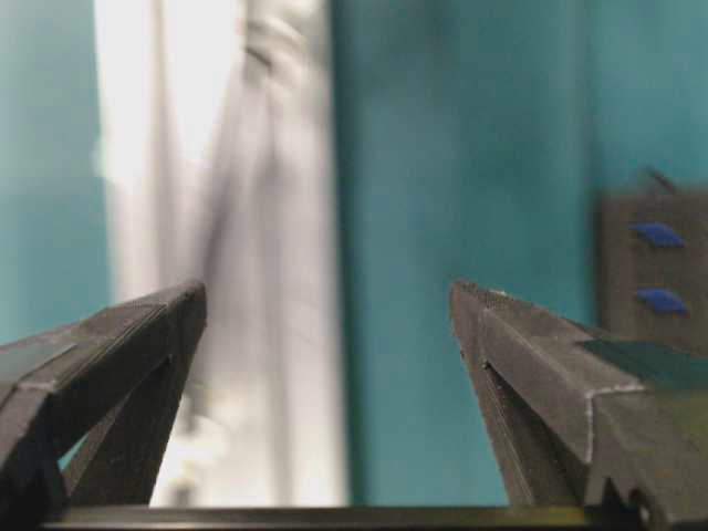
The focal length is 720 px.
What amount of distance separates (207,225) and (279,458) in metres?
0.07

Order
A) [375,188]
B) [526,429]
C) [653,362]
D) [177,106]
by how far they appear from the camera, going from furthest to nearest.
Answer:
[375,188] > [177,106] > [526,429] > [653,362]

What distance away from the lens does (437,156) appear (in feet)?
0.75

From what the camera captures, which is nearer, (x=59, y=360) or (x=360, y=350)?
(x=59, y=360)

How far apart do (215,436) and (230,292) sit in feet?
0.13

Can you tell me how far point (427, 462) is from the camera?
0.762 ft

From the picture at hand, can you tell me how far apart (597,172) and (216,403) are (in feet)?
0.47

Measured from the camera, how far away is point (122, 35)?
201mm

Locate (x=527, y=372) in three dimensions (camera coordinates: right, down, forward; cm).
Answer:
(2.6, 1.4, 10.6)

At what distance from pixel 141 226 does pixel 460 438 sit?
120 mm

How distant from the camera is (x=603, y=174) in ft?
0.77

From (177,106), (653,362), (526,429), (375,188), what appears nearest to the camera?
(653,362)

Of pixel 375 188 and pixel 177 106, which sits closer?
pixel 177 106

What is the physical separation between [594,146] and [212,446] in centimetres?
15.3

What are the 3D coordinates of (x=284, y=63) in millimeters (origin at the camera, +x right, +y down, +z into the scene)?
(-18, -59, 201)

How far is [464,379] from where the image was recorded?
0.23m

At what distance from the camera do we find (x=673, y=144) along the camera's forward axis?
0.777 feet

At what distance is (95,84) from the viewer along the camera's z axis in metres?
0.22

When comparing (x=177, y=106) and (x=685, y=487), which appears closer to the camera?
(x=685, y=487)

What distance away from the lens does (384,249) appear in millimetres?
229

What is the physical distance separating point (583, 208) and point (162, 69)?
0.14m

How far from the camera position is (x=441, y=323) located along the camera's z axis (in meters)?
0.23

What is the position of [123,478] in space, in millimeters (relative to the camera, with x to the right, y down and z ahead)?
(-37, 33, 118)
